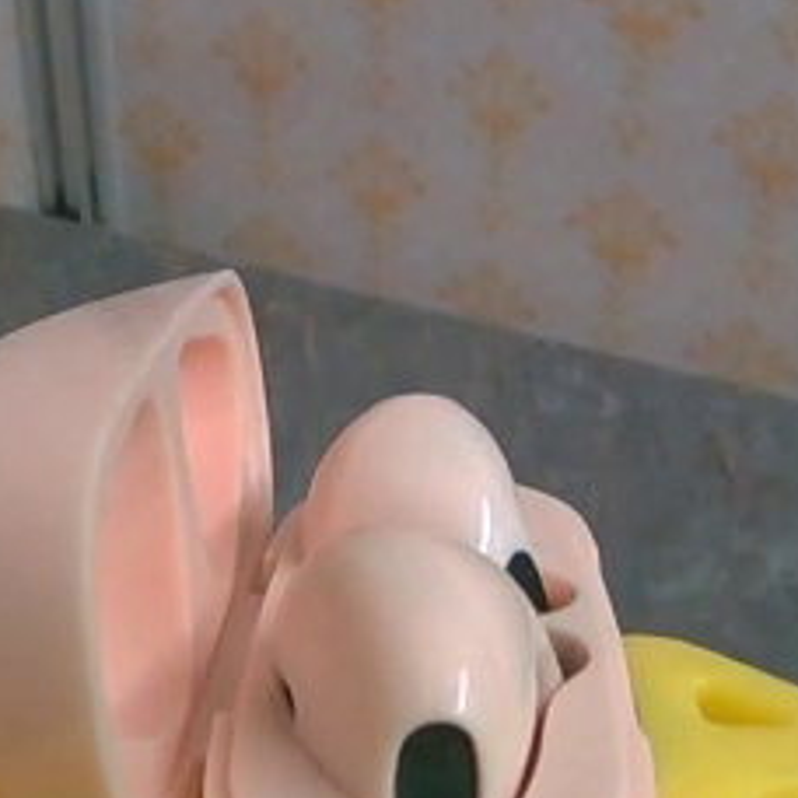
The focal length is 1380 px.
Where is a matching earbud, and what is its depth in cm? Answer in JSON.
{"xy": [411, 656], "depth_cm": 5.7}
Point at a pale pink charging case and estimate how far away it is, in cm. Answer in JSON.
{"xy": [68, 544], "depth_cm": 5.8}
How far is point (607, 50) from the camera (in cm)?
67.8
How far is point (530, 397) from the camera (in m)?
0.64
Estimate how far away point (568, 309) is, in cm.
74.7
